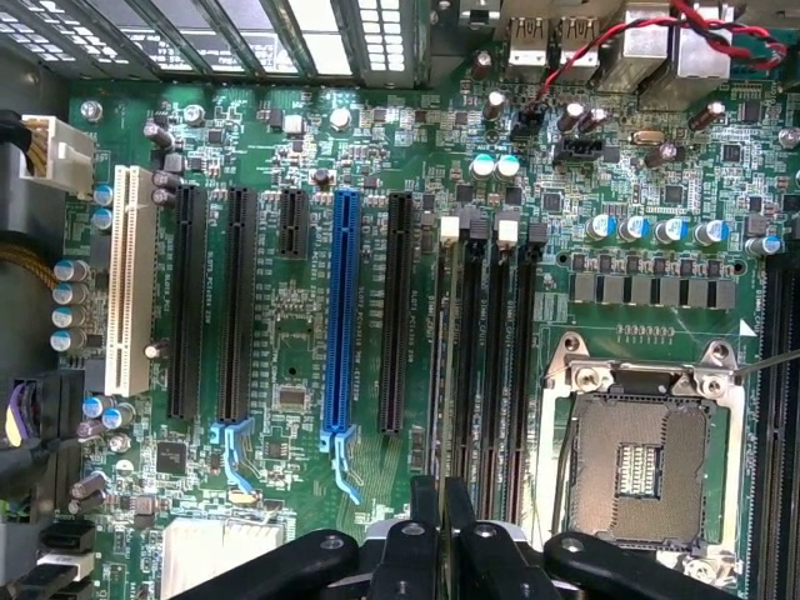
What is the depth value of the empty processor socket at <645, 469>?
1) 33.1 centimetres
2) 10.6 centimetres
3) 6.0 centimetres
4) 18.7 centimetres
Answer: 4
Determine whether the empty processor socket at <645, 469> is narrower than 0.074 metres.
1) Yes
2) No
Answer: 1
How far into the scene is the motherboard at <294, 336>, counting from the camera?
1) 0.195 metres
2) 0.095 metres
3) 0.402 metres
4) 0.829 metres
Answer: 1
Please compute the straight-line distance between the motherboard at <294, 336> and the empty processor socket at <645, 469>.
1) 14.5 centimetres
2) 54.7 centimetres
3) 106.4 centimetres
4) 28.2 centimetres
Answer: 1
